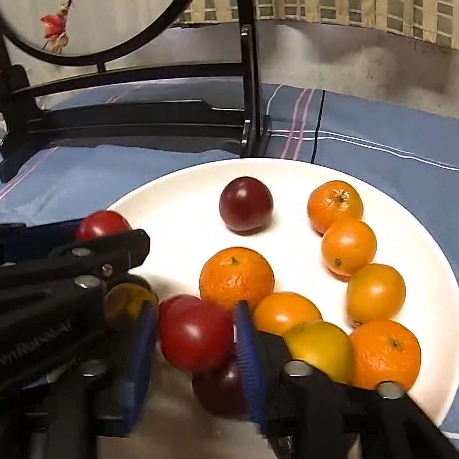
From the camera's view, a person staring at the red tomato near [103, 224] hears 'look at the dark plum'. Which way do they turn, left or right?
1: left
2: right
2
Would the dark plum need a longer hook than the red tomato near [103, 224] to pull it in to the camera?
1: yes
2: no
1
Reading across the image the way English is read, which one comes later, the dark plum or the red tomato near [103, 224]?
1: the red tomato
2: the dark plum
2
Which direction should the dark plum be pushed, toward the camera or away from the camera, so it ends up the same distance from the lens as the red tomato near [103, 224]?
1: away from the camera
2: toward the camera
2
